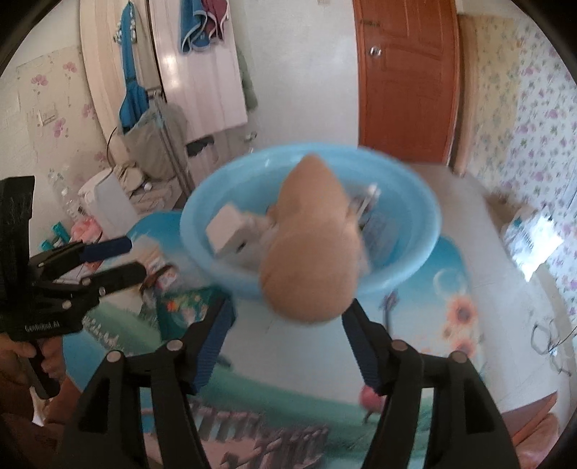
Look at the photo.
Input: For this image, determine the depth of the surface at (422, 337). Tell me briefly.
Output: 6.9 inches from the camera.
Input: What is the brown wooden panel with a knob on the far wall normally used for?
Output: It is a door, used for entering or leaving a room and closing it off.
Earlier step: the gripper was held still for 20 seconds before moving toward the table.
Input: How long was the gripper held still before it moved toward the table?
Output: 20 seconds
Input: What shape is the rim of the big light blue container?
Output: Its rim is round.
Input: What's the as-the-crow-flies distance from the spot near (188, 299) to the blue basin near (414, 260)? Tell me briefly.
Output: 8.2 inches or so.
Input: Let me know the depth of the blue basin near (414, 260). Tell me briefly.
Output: Close to 5.1 inches.
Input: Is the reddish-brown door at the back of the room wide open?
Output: No, the door at the back looks closed.
